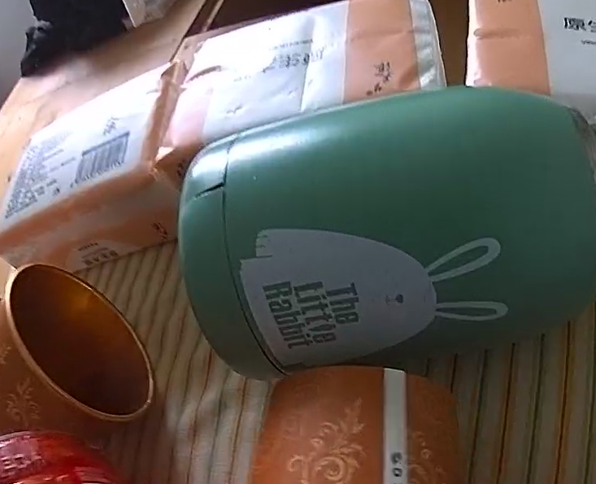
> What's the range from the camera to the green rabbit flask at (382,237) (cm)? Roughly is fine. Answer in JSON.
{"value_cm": 11}
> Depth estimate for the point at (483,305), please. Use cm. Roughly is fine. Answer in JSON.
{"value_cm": 11}
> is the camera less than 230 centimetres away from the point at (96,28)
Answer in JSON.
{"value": true}
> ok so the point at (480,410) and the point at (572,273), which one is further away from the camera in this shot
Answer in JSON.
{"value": "point at (480,410)"}
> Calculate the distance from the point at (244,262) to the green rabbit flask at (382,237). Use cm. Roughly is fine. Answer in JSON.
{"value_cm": 3}
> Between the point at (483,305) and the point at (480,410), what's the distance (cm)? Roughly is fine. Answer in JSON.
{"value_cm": 5}
